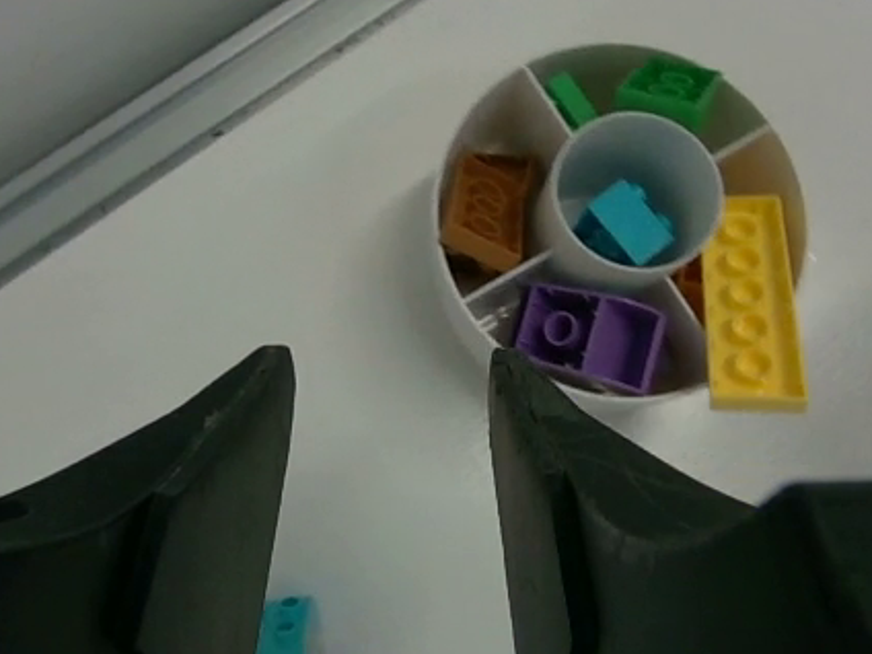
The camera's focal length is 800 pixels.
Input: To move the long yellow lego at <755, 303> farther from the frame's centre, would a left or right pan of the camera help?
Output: Left
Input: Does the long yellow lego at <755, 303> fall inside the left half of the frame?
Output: No
